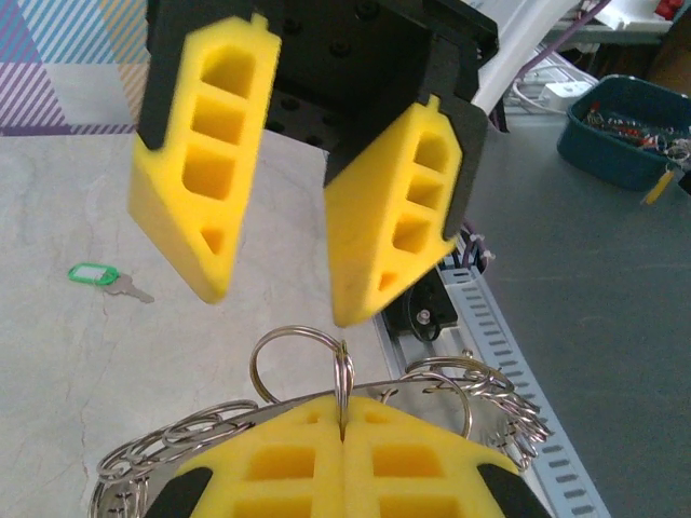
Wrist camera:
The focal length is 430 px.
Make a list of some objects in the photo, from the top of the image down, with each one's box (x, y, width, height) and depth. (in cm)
- dark green plastic bin: [557, 76, 134, 115]; 57.3 cm
- white power strip: [540, 81, 52, 30]; 73.6 cm

